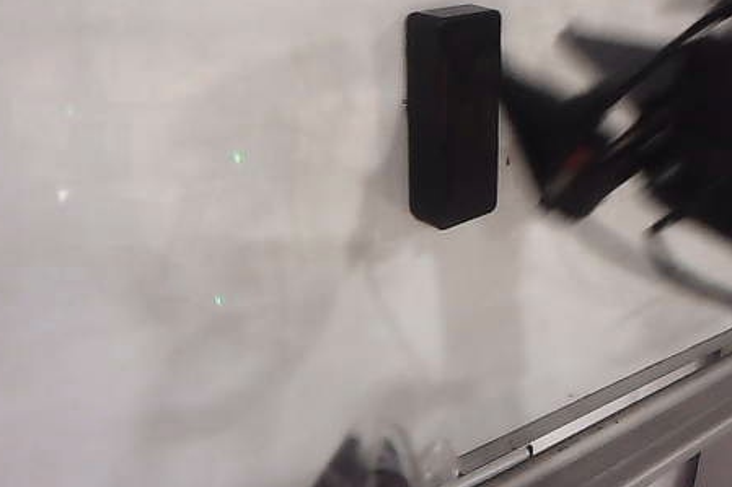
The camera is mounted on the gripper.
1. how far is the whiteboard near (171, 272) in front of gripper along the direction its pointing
The whiteboard near (171, 272) is 22.7 centimetres ahead.
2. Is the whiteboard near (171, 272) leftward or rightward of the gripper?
Left, no doubt.
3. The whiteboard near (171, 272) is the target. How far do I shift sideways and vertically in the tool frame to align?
Move 12.2 centimetres to the left and 14.4 centimetres down.
